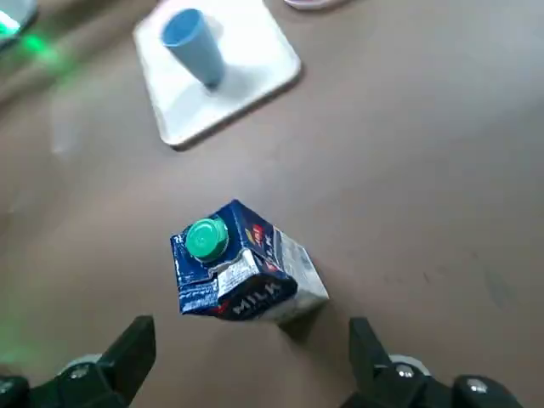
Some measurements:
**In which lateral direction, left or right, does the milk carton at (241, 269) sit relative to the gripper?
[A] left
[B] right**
A

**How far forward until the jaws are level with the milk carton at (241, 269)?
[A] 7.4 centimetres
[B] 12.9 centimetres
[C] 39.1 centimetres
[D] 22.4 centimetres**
A

